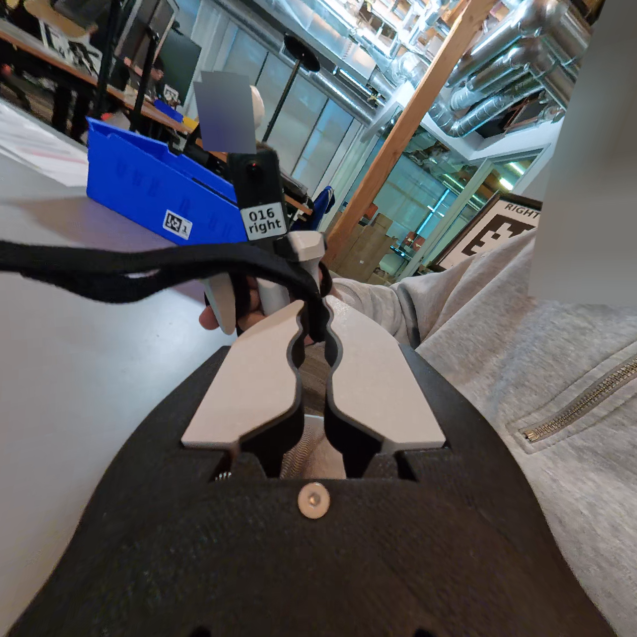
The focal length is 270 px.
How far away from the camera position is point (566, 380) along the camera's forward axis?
0.19m

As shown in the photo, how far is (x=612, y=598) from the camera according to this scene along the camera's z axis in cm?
12.2

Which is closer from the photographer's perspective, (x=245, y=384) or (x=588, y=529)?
(x=245, y=384)

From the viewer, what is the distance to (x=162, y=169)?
1.237ft

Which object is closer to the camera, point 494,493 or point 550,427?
point 494,493

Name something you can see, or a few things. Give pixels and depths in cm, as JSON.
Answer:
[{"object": "grey table", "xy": [69, 396], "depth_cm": 16.7}, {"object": "grey-hoodie sleeve", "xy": [517, 344], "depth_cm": 23.6}, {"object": "long black strap", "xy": [103, 265], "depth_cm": 8.0}, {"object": "blue bin", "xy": [138, 182], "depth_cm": 38.7}]

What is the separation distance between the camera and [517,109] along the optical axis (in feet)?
10.17

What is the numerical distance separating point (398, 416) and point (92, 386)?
0.21 m

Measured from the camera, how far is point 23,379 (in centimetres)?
16.2

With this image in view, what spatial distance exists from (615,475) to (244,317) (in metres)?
0.25

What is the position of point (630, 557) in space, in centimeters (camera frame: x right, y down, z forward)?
(14.5, 11.1, 12.4)

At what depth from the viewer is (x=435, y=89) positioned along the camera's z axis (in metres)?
2.36

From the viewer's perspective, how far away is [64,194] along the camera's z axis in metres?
0.37

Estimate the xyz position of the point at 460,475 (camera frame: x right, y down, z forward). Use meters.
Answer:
(0.031, 0.034, 0.058)

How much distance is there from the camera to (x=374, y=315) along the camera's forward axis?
333 millimetres

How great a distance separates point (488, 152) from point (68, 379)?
4.57 meters

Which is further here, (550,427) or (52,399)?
(550,427)

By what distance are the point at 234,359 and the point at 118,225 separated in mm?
413
